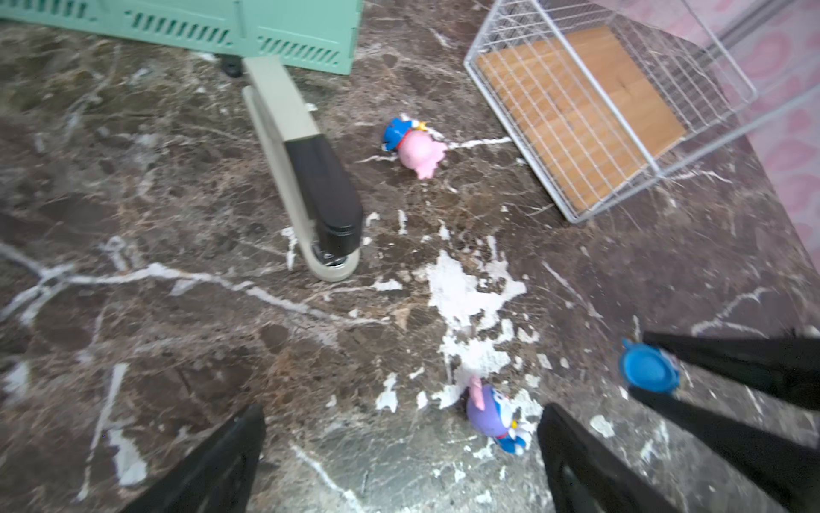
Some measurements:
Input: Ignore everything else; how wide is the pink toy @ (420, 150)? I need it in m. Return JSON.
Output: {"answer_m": 0.034}
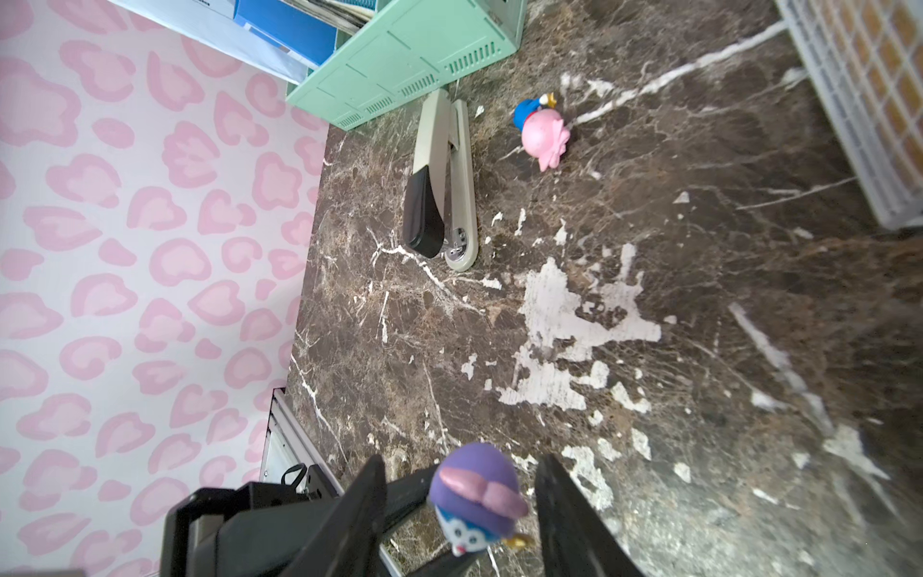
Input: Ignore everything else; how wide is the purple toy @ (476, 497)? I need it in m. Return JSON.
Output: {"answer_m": 0.026}
